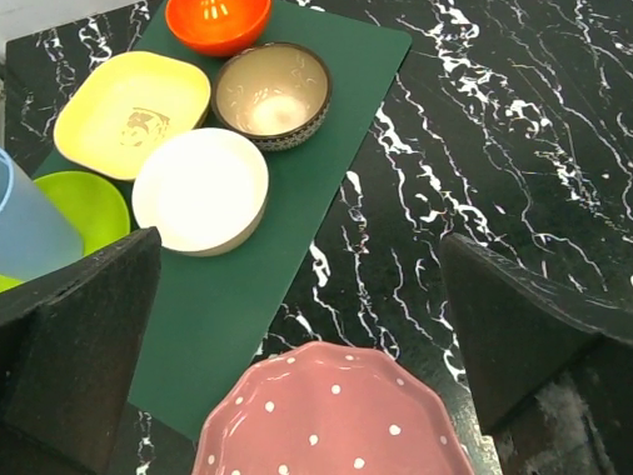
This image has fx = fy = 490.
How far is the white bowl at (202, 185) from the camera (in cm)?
42.5
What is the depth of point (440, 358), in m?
0.380
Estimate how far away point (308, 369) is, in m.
0.372
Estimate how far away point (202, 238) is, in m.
0.409
